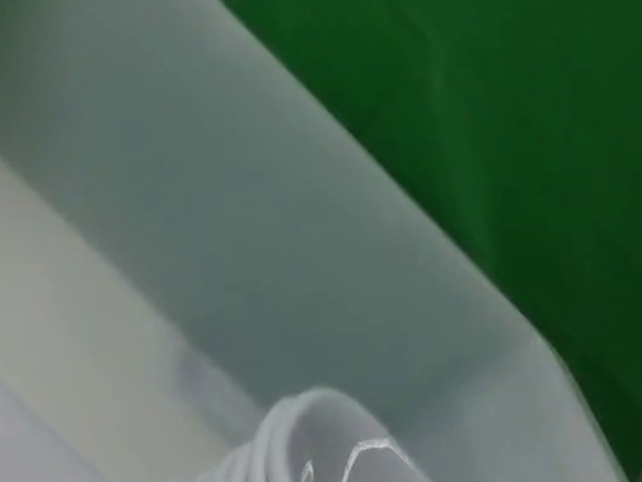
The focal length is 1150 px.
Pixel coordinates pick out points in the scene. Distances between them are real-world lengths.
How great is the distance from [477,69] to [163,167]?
0.612ft

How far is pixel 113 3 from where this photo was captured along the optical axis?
0.594 m

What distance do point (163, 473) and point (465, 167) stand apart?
0.890 ft

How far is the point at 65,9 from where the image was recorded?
0.594 m

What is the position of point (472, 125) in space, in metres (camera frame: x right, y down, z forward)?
(0.087, -0.067, 0.665)

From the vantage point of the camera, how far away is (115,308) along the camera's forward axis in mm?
586

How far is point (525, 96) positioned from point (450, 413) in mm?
186

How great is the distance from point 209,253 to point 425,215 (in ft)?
0.396

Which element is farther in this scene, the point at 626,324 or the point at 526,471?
the point at 626,324

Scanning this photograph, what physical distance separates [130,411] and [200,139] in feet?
0.534

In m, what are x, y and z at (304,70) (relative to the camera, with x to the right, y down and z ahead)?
(-0.009, -0.097, 0.654)

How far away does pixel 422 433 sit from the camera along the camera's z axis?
63.4 centimetres

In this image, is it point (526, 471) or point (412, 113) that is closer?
point (526, 471)

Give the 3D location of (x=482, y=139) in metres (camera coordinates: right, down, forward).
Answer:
(0.093, -0.059, 0.667)

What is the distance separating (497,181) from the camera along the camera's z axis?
67.5 cm

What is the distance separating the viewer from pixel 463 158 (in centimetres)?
67.1

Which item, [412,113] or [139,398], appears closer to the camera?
[139,398]

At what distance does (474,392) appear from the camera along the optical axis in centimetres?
63.3

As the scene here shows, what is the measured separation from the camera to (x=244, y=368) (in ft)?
2.114

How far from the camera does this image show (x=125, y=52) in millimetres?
601

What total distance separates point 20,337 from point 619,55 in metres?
0.368
